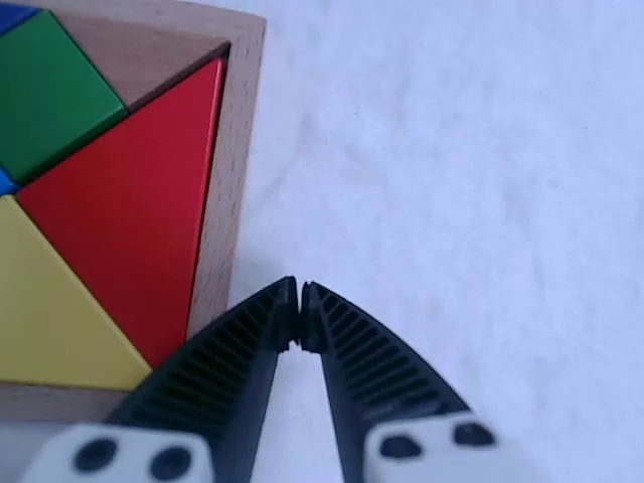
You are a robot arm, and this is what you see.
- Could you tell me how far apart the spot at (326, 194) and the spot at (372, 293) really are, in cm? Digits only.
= 3.5
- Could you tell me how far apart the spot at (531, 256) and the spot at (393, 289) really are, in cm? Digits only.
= 4.9
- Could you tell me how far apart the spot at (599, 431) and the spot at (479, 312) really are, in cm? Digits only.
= 5.5
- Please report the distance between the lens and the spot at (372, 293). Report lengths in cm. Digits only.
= 14.6
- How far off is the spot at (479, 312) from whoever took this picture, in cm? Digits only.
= 14.8
